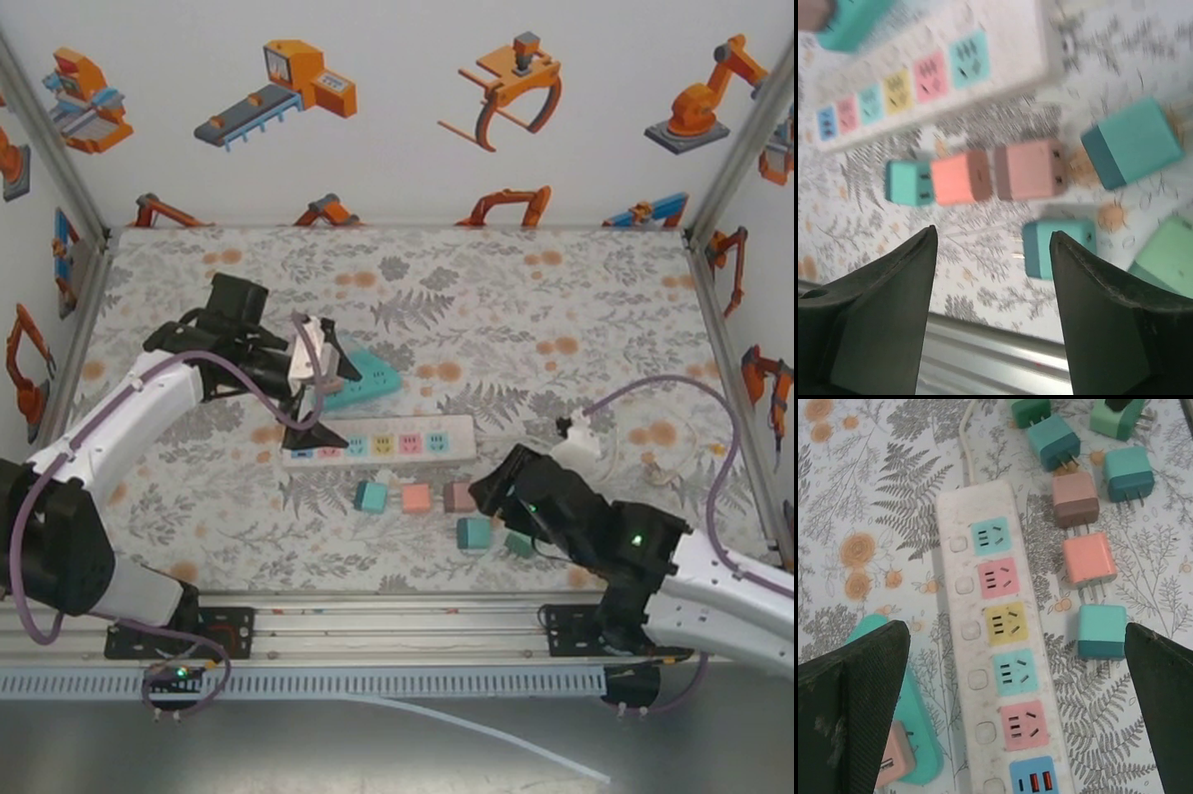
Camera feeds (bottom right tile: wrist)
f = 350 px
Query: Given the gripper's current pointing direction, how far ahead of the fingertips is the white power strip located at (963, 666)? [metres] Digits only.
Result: 0.057
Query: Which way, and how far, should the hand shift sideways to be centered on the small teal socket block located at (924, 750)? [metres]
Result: left by 0.071
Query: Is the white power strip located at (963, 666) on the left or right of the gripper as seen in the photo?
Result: left
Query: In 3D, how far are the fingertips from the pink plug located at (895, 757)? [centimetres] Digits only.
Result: 15.5
